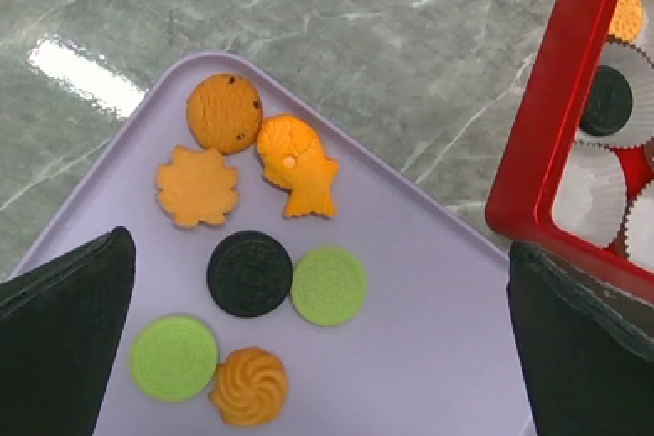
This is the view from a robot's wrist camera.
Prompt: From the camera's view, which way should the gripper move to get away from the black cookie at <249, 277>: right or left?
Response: right

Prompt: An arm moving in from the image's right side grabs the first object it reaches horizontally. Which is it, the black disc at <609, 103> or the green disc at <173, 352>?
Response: the black disc

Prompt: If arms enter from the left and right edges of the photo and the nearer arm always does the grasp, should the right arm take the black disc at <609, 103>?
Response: yes

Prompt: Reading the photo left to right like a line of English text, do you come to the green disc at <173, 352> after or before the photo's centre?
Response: before

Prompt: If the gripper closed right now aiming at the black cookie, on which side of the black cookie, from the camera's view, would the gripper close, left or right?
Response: right

